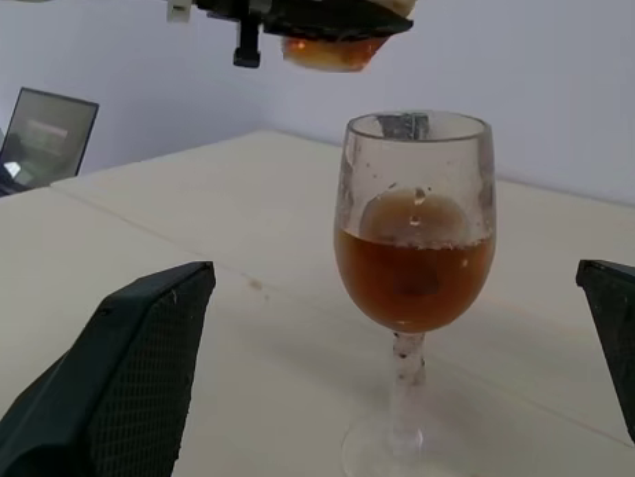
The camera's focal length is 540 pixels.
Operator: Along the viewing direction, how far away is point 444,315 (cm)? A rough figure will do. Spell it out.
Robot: Twenty-two centimetres
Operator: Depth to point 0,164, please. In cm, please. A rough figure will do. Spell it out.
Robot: One hundred eighteen centimetres
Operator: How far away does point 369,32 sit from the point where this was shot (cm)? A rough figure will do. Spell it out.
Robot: Twenty-six centimetres
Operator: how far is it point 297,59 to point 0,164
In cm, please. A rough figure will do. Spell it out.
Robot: One hundred thirteen centimetres
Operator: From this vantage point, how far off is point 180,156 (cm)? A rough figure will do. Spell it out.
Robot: Eighty-four centimetres
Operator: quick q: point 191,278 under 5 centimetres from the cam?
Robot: No
